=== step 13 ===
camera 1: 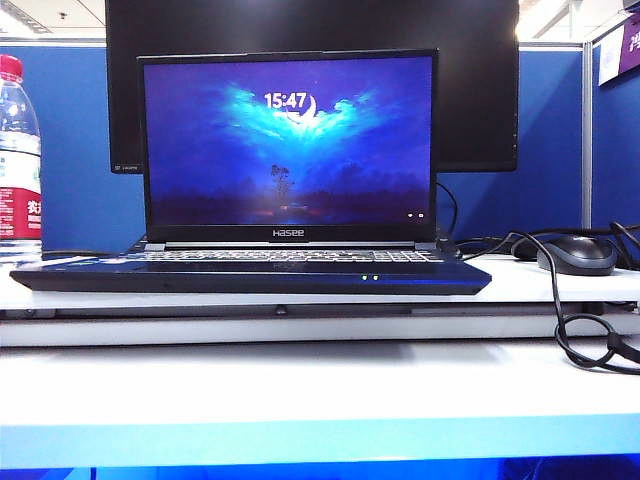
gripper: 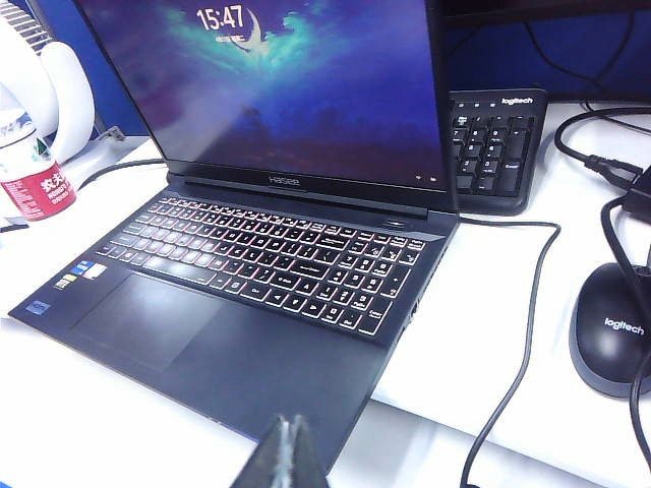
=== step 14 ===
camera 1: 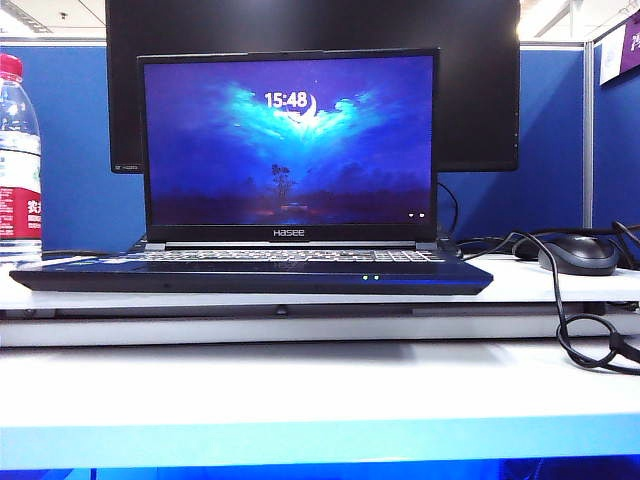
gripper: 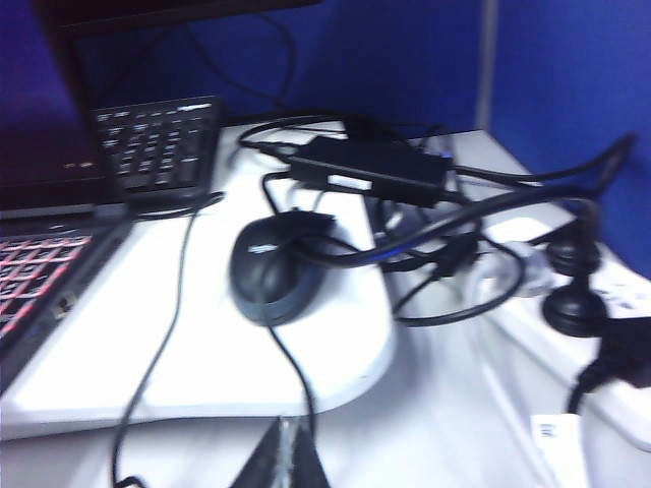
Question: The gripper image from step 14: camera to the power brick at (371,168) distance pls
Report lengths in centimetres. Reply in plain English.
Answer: It's roughly 37.5 cm from the lens.

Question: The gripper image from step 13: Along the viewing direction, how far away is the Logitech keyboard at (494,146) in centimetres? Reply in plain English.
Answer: The Logitech keyboard at (494,146) sits about 44.4 cm away.

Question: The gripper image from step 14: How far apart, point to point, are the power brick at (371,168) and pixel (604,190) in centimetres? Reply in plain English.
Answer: Around 18.6 cm, point to point.

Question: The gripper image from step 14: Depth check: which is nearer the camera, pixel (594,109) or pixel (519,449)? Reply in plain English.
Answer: Pixel (519,449), I think.

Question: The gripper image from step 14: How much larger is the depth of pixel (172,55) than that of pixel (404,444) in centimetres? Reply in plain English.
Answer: Something like 31.5 cm.

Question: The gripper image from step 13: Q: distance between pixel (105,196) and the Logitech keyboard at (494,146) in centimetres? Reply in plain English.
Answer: About 49.2 cm.

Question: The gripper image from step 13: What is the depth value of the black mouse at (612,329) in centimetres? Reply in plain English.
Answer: It's about 27.0 cm away.

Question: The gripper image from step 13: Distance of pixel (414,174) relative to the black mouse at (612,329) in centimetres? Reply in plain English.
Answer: It comes to 18.6 cm.

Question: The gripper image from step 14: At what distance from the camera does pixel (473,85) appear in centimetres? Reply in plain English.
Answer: It's roughly 60.6 cm from the lens.

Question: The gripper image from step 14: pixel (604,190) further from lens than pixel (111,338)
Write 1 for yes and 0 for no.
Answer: 1

